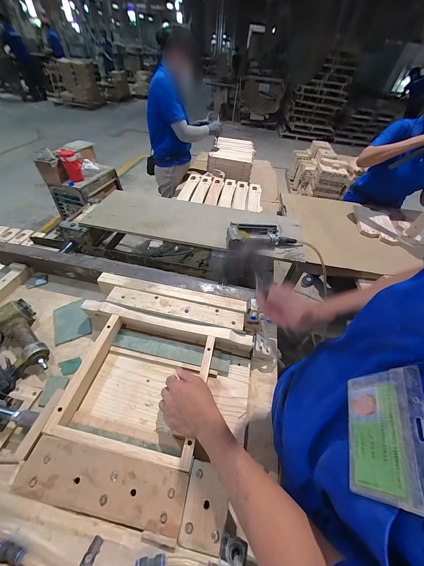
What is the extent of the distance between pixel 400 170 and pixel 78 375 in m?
1.649

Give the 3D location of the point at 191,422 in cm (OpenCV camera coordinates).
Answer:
(-3.8, 26.1, 39.0)

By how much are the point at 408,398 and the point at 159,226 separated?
2.538 ft

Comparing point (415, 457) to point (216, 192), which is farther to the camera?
point (216, 192)

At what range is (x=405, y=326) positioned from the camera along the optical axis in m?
0.217

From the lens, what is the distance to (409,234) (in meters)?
1.021

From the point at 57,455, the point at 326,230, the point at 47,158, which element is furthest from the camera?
the point at 47,158

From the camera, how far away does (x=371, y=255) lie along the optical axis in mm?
1040

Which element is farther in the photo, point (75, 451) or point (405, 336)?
point (75, 451)

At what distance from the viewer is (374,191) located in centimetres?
120.6

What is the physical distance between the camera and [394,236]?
1030mm

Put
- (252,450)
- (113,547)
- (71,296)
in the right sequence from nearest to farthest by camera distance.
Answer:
(113,547)
(252,450)
(71,296)

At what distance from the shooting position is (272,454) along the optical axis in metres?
0.454

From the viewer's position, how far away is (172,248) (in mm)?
998

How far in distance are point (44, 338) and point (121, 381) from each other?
0.270 m

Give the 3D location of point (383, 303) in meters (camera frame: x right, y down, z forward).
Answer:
(0.225, 0.027, 0.274)

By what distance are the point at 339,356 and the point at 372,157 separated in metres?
1.120

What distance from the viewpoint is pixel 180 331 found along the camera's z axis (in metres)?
0.561

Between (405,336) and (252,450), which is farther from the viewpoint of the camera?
(252,450)

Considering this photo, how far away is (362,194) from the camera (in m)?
1.241

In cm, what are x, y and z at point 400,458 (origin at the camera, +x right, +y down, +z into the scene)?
(14.7, 13.7, 16.3)

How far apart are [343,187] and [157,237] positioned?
2128 millimetres

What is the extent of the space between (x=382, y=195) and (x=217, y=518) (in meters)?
1.578
